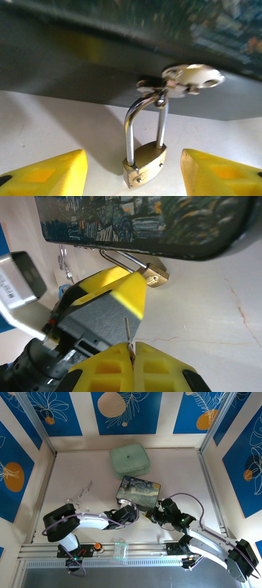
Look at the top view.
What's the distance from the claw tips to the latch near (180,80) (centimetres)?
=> 6 centimetres
